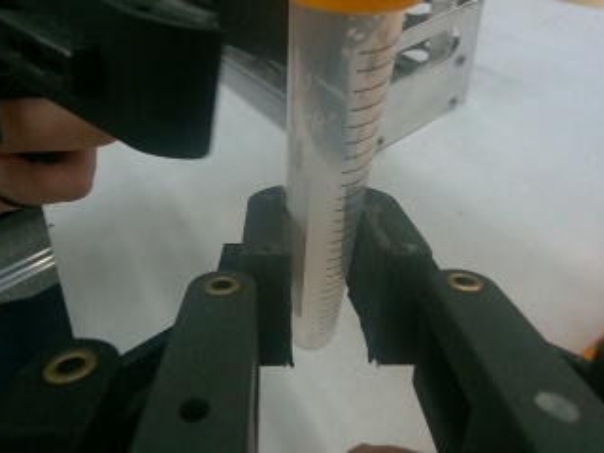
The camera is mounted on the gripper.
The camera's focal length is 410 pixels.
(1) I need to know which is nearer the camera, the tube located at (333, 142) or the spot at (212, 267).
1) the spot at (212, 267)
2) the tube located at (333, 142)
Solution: 2
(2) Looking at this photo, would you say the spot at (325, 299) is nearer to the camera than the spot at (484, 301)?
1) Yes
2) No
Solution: 2
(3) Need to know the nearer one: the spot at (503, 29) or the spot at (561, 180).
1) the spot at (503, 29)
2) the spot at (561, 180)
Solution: 2
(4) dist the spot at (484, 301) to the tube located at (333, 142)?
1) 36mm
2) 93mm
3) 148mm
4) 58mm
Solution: 1
